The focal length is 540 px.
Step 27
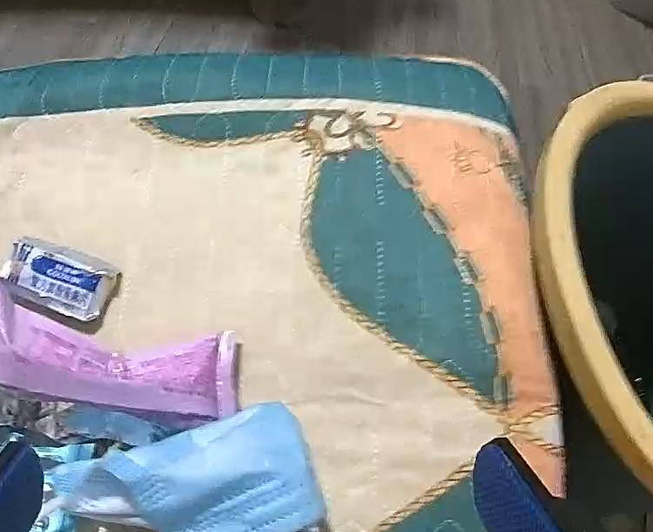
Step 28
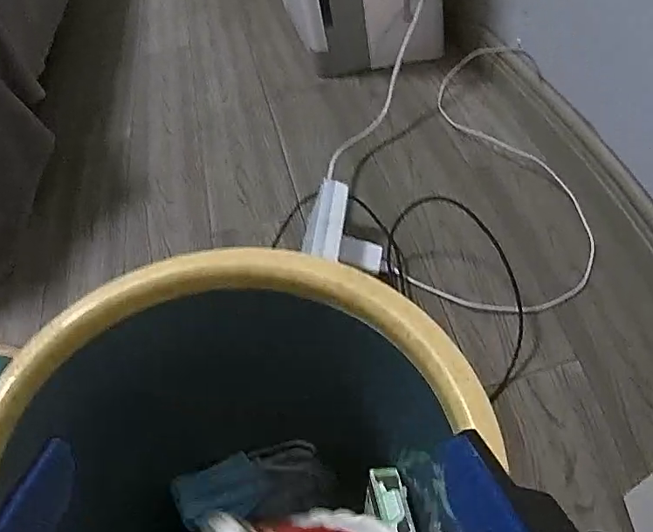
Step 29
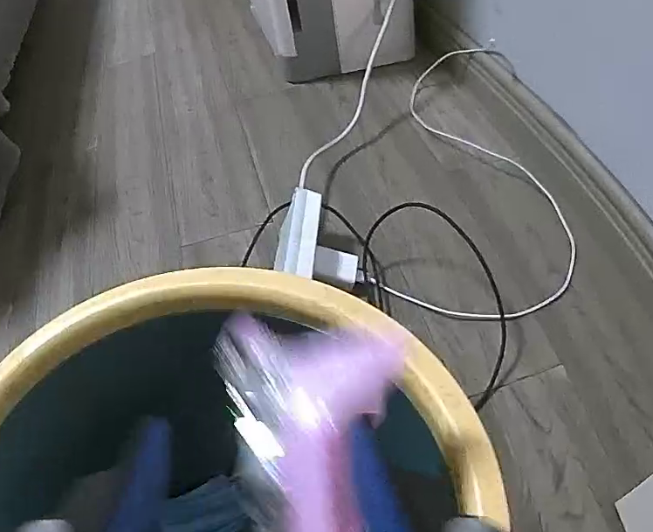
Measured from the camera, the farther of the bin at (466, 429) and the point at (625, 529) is the point at (625, 529).
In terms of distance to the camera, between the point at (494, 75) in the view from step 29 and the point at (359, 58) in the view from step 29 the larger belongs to the point at (359, 58) in the view from step 29.
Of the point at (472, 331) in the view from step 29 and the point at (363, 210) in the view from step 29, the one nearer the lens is the point at (472, 331) in the view from step 29.
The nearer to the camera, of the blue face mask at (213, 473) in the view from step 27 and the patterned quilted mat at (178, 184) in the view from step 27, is the blue face mask.
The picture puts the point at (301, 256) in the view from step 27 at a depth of 237 millimetres.
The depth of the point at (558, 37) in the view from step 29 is 571 millimetres.
